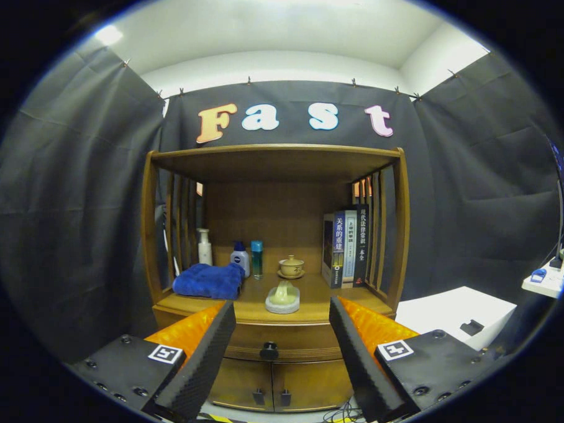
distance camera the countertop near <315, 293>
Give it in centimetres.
Approximately 50.8 centimetres
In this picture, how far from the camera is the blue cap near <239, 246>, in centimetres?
Approximately 65.6 centimetres
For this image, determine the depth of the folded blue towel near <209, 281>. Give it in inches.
Approximately 17.6 inches
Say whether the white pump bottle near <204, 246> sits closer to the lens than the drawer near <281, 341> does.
No
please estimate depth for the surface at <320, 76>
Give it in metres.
Approximately 1.243 metres
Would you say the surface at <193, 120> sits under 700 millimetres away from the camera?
No
